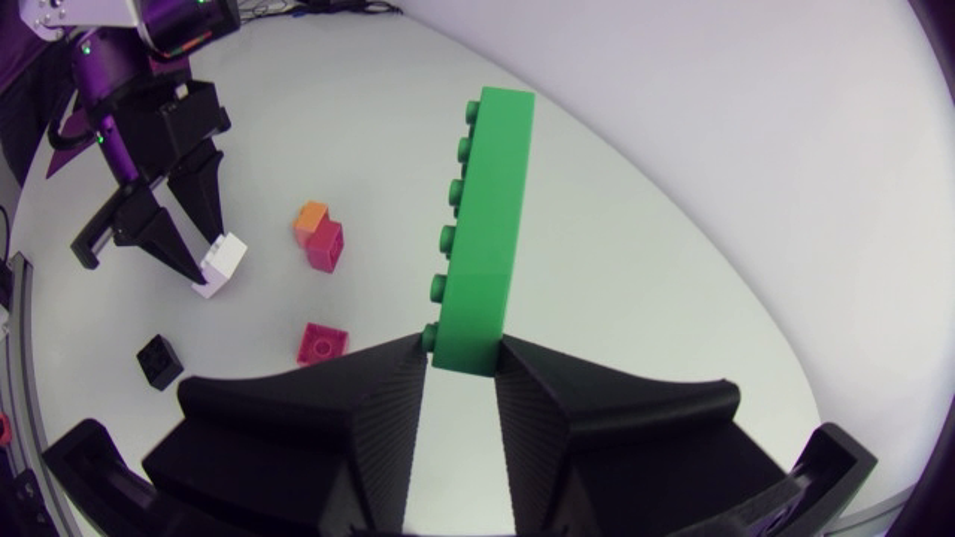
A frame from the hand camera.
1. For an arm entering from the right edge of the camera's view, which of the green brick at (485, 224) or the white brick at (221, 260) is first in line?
the green brick
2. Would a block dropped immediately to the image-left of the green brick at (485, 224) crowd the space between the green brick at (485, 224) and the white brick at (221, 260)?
yes
